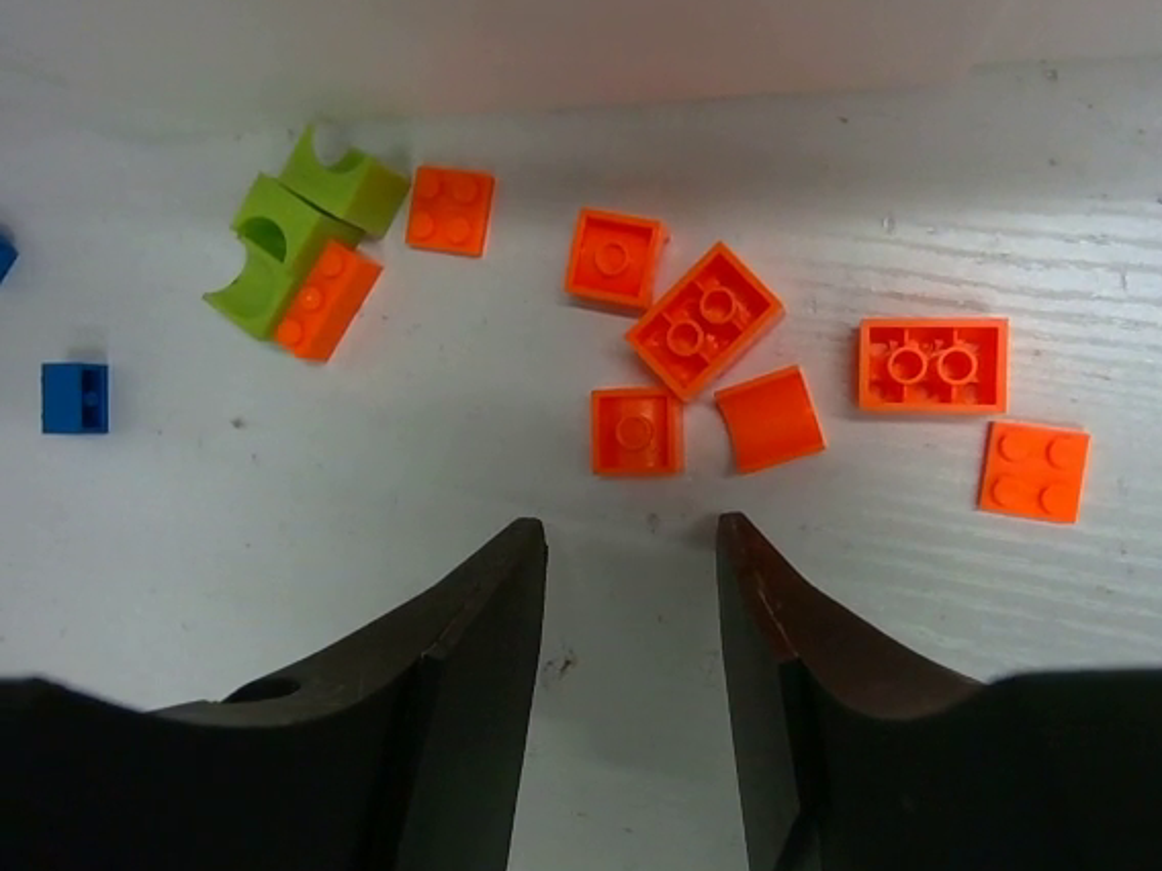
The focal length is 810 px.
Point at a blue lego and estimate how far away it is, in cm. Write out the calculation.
Position in the image: (74, 387)
Endpoints: (74, 362), (74, 432)
Span in pixels = 432 - 362 = 70 px
Physical span ~ 1.5 cm
Distance from the camera = focal length * physical span / span in pixels = 810 * 1.5 / 70 = 17.4 cm
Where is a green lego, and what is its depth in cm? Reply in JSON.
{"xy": [356, 189], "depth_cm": 15.2}
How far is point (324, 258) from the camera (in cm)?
15.7
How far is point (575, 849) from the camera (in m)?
0.16
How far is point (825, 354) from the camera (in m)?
0.15
